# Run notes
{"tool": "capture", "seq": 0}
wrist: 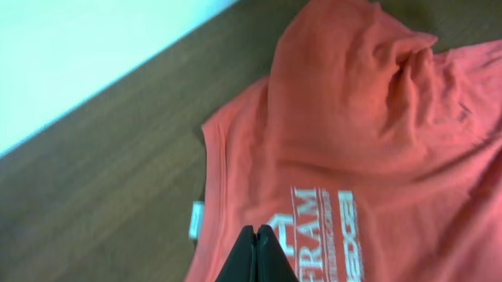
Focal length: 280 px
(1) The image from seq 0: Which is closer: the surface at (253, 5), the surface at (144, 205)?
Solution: The surface at (144, 205)
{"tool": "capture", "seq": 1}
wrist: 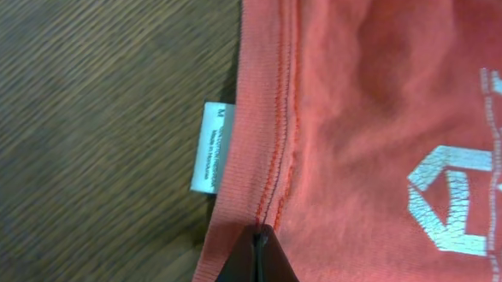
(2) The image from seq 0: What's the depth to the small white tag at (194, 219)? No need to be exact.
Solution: 29 centimetres
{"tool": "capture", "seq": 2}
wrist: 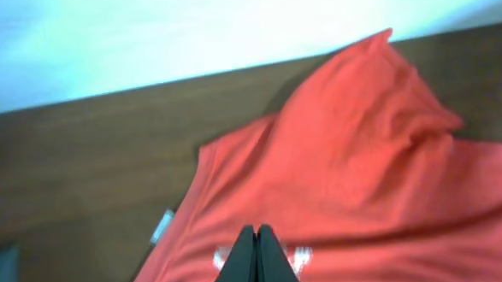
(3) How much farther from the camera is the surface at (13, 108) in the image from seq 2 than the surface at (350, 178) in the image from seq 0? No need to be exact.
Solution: 5 centimetres
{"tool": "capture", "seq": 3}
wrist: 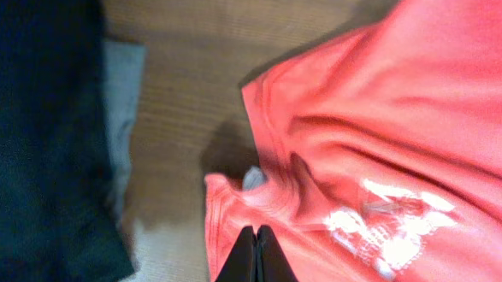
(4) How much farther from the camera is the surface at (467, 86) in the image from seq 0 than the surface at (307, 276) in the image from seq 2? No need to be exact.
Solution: 5 centimetres
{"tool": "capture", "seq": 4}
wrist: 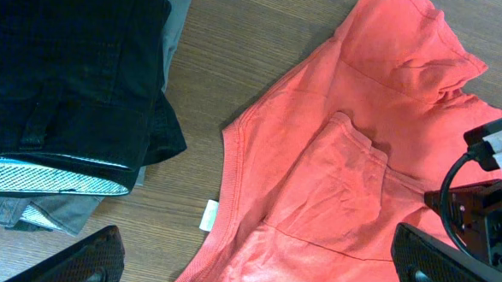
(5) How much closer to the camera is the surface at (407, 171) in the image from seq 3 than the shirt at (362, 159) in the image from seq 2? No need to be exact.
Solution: 13 centimetres
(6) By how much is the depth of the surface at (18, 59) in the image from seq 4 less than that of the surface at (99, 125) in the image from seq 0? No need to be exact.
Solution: 14 centimetres
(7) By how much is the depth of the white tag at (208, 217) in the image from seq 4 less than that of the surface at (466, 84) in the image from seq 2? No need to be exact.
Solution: 10 centimetres
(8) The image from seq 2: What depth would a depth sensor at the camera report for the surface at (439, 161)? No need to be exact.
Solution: 37 centimetres
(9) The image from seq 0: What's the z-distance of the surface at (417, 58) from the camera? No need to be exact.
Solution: 38 centimetres
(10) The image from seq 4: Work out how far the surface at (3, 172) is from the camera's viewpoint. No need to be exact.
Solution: 19 centimetres
